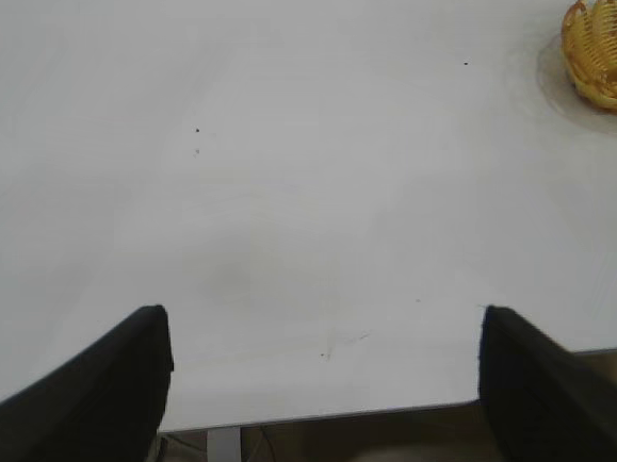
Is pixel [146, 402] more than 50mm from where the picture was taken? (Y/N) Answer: Y
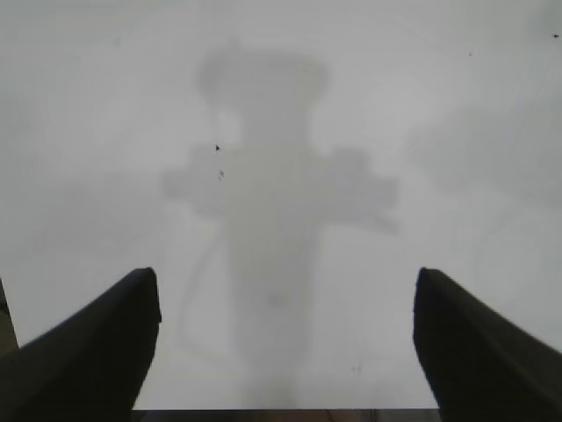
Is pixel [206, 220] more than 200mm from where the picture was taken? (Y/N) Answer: Y
